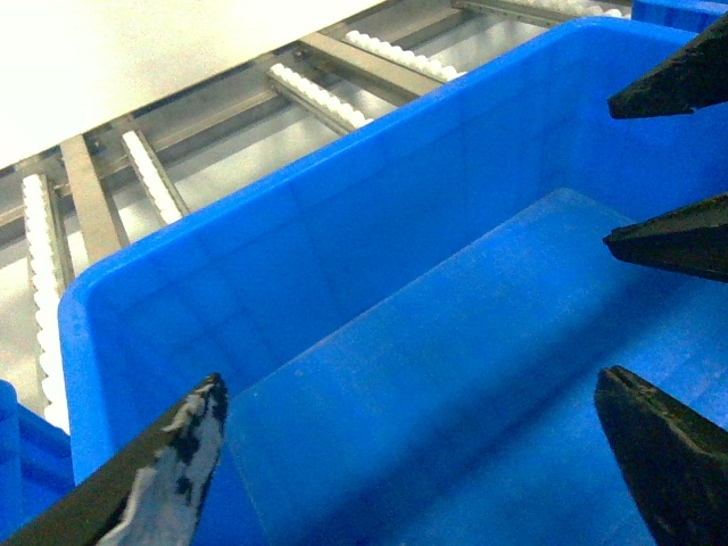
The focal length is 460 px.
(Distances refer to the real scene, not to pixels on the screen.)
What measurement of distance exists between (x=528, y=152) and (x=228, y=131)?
63.6cm

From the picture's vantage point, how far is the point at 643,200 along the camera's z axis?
0.391m

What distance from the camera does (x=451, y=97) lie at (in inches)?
12.34

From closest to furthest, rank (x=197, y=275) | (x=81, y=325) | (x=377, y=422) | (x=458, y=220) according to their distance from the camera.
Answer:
(x=81, y=325)
(x=197, y=275)
(x=377, y=422)
(x=458, y=220)

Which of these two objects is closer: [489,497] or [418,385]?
[489,497]

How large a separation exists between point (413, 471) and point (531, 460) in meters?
0.079

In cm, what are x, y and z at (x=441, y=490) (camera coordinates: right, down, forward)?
(4.4, 13.6, 29.9)

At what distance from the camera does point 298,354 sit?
1.240 ft

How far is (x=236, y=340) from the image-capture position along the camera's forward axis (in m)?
0.330

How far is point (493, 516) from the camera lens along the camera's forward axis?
0.284 meters

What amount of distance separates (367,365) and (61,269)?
1.538 feet

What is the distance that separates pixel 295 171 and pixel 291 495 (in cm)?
21.6

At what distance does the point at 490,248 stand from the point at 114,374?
0.315 m

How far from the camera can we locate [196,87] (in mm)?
824

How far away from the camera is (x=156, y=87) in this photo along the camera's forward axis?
79.4 centimetres

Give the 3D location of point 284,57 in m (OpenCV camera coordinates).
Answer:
(-0.172, -0.433, 0.868)

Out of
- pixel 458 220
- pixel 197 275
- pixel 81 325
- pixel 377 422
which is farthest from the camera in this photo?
pixel 458 220

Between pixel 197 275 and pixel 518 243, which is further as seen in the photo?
pixel 518 243

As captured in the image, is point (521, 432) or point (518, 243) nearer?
point (521, 432)

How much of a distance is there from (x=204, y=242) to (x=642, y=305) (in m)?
0.328

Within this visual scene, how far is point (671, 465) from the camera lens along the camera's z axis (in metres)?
0.077

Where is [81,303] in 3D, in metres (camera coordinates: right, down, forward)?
(-0.153, 0.010, 0.238)

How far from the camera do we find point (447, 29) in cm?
98.2
